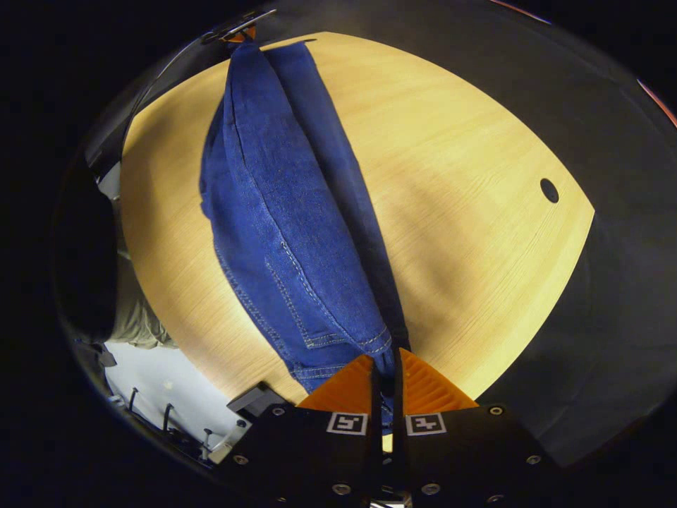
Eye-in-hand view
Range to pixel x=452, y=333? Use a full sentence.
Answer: The depth of pixel x=452, y=333 is 21.2 cm.
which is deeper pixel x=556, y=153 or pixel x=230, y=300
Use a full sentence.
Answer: Comparing how far pixel x=556, y=153 and pixel x=230, y=300 are from the camera, the farther is pixel x=556, y=153.
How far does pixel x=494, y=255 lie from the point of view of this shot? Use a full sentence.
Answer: In this image, the depth of pixel x=494, y=255 is roughly 22.2 cm.
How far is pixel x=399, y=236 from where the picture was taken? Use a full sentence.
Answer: Seen from the camera, pixel x=399, y=236 lies at a depth of 22.6 cm.
